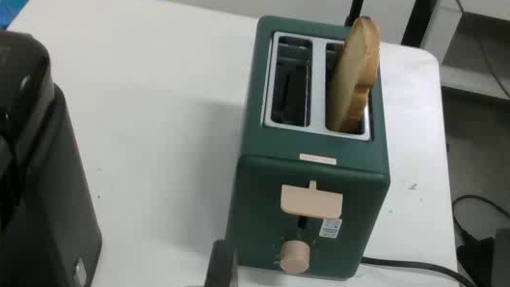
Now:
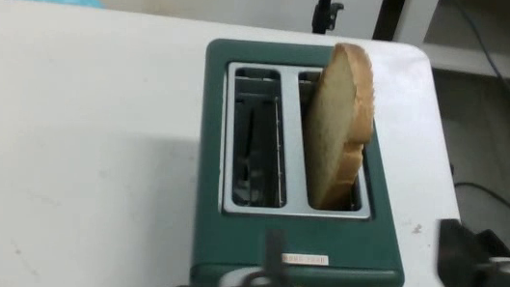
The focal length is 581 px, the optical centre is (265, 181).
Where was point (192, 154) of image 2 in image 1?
[237, 113]
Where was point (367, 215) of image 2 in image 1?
[368, 138]
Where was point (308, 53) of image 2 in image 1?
[335, 30]
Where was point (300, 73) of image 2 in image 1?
[327, 44]
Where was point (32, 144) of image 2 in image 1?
[111, 96]
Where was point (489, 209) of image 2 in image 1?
[493, 220]
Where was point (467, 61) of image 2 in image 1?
[481, 83]
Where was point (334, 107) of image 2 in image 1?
[350, 65]
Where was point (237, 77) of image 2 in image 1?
[280, 44]
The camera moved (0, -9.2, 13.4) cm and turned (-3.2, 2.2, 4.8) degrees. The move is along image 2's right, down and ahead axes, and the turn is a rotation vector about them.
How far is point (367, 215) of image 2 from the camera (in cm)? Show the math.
Match in image 1: (368, 138)
Lens distortion: small
Corrected for the turn = (368, 138) rotated by (3.2, -2.2, -4.8) degrees = (340, 98)
Parallax in y = 98 - 215 = -117 px
Pixels from centre = 98 - 181 = -83 px
Depth = (focal length × move down - pixels from centre × move ahead) / parallax = (581 × (-9.2) - (-83) × 13.4) / (-117) = (-5345.2 - (-1112.2)) / (-117) = -4233 / (-117) = 36.2 cm
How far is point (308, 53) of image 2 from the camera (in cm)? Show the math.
Match in image 1: (335, 30)
Lens distortion: small
Corrected for the turn = (335, 30) rotated by (3.2, -2.2, -4.8) degrees = (299, -9)
Parallax in y = -9 - 53 = -62 px
Pixels from centre = -9 - 181 = -190 px
Depth = (focal length × move down - pixels from centre × move ahead) / parallax = (581 × (-9.2) - (-190) × 13.4) / (-62) = (-5345.2 - (-2546)) / (-62) = -2799.2 / (-62) = 45.1 cm
